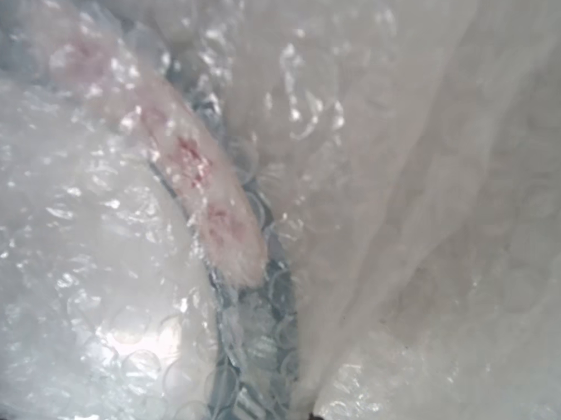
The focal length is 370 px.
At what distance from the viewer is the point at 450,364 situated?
0.418 ft

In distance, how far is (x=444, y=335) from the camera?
0.125 metres

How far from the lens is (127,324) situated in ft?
0.385

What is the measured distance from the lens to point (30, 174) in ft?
0.354

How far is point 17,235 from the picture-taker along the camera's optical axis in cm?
11.2

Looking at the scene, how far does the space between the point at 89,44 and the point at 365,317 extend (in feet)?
0.357

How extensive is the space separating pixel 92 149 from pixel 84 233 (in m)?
0.023

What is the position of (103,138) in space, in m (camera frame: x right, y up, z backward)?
(-0.047, 0.018, -0.104)

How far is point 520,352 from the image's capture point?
4.90 inches

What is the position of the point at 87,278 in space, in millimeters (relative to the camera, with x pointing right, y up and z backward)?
(-56, -19, -114)

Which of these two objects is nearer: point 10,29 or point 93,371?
point 10,29

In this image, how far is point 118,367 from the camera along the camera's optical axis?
0.121 metres

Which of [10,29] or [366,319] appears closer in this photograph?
[10,29]

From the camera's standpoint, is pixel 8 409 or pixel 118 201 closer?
pixel 118 201

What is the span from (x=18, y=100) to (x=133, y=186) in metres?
0.036

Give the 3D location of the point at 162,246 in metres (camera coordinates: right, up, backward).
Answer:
(-0.034, -0.010, -0.111)

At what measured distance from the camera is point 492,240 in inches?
4.63

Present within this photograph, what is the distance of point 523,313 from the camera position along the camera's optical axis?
0.400 feet

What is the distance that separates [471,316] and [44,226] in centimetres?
13.6

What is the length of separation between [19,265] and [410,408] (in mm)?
134

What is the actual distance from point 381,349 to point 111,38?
0.120 metres
